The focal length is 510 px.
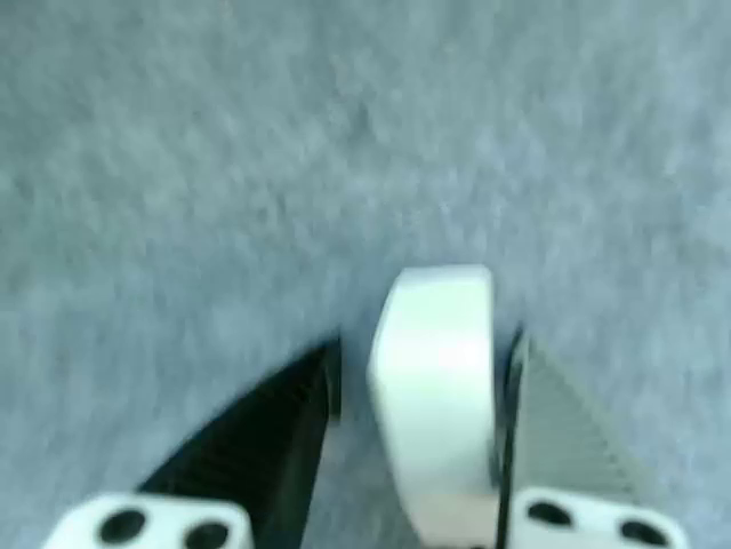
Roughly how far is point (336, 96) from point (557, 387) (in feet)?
0.235

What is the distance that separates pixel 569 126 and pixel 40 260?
11.0 centimetres

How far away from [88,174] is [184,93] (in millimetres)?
26

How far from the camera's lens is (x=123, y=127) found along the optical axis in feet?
0.322

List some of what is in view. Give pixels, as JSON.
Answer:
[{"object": "white block", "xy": [434, 379]}]

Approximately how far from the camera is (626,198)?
0.330 ft

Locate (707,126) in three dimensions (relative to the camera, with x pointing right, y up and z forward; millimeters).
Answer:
(63, 27, 95)

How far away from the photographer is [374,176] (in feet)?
0.332

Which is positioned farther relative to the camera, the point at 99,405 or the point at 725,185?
the point at 99,405

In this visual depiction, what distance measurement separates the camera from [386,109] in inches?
3.77

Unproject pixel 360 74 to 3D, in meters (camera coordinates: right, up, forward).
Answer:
(-0.001, 0.036, 0.094)

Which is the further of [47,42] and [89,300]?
[89,300]

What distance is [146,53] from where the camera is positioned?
0.093m

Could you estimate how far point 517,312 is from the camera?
4.39 inches

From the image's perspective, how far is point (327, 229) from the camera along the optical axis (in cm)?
10.6

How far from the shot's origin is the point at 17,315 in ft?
0.374

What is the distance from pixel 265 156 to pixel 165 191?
2.2 cm
